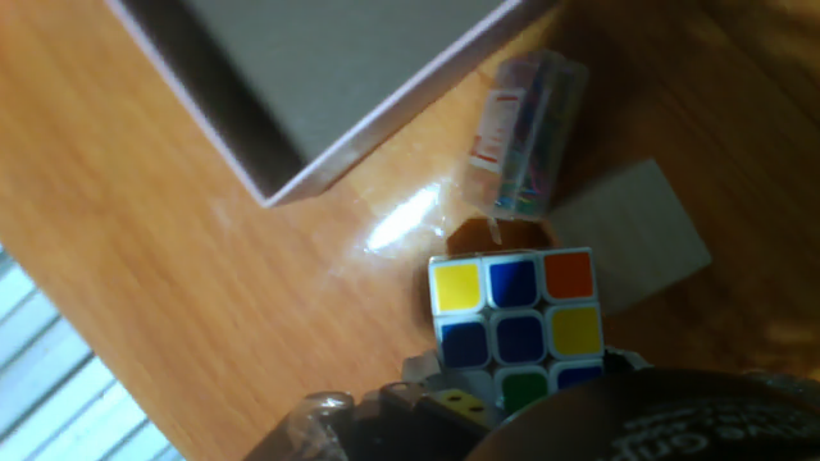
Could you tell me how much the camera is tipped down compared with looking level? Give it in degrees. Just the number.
82

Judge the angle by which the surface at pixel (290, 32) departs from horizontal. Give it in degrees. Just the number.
1

